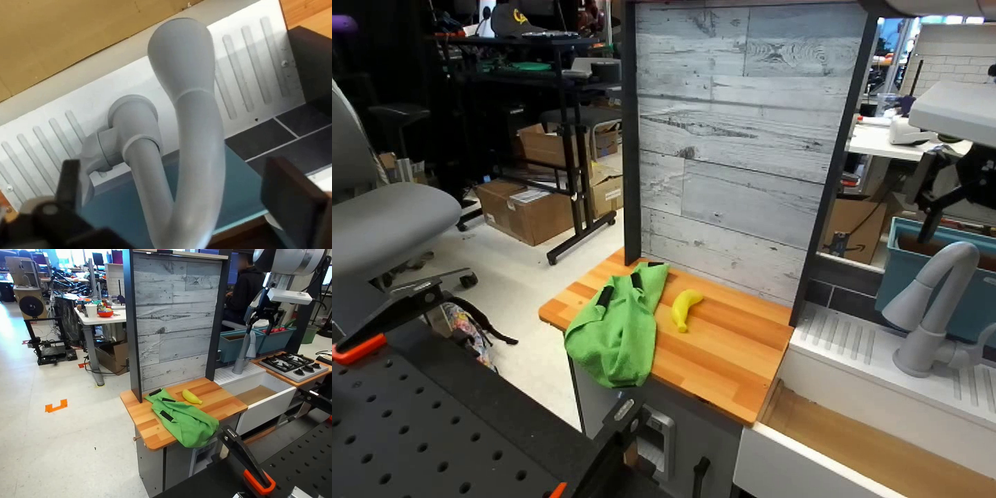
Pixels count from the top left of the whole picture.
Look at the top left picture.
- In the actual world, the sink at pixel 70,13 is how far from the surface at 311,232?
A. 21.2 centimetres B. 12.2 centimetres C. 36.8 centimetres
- C
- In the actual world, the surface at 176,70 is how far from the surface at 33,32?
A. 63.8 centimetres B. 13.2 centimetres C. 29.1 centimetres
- C
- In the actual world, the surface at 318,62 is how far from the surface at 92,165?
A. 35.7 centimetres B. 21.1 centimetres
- B
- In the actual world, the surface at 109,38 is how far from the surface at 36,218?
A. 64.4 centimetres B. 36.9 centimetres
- B
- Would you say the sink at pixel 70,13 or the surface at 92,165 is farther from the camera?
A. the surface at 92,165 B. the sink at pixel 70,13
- B
